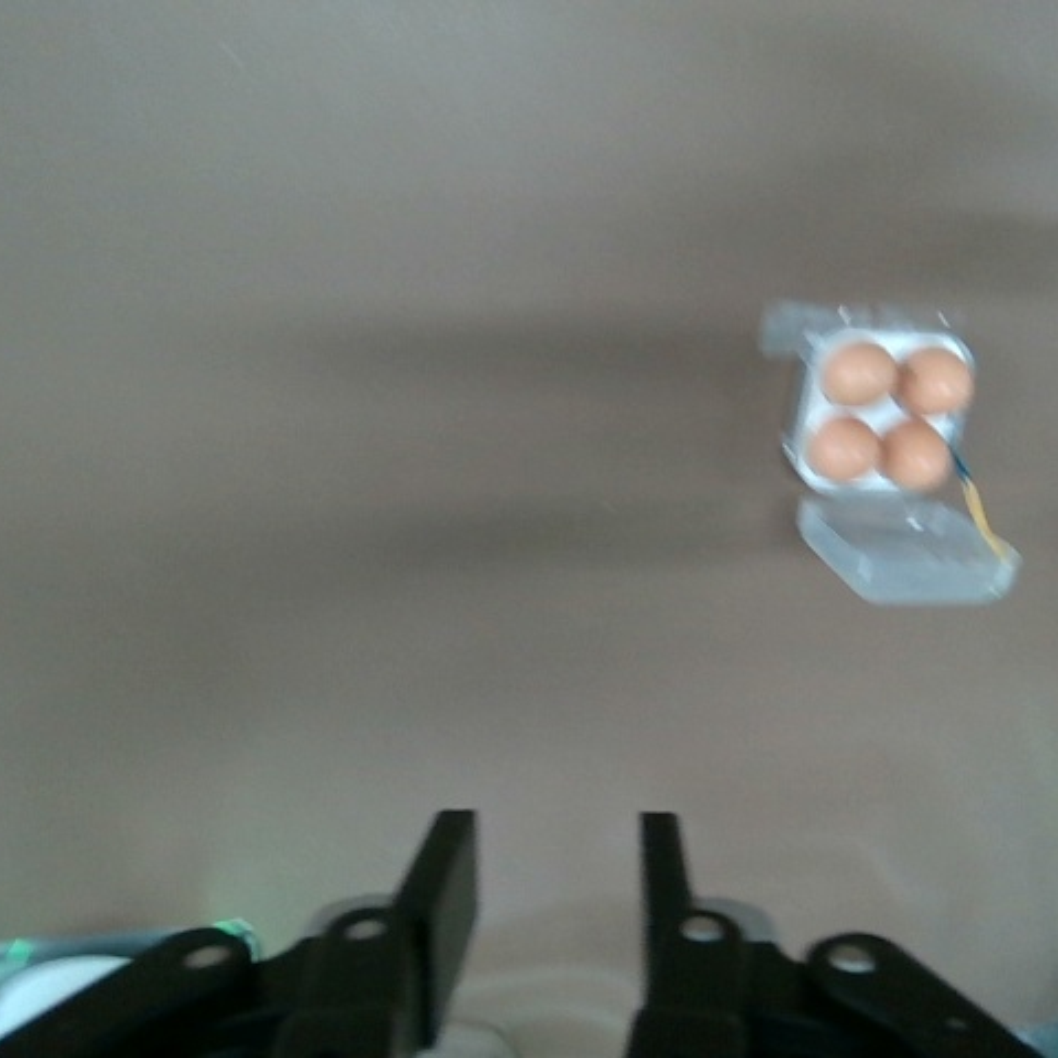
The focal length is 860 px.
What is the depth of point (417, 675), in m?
0.575
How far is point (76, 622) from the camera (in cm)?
51.8
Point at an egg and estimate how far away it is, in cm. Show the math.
Position in the image: (935, 375)
Endpoints: (898, 380), (973, 380)
Size in the image = 973 - 898 = 75 px
Real size ≈ 4.3 cm
Distance from the camera = focal length * real size / size in the image = 860 * 4.3 / 75 = 49.3 cm
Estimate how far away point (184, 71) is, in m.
0.414
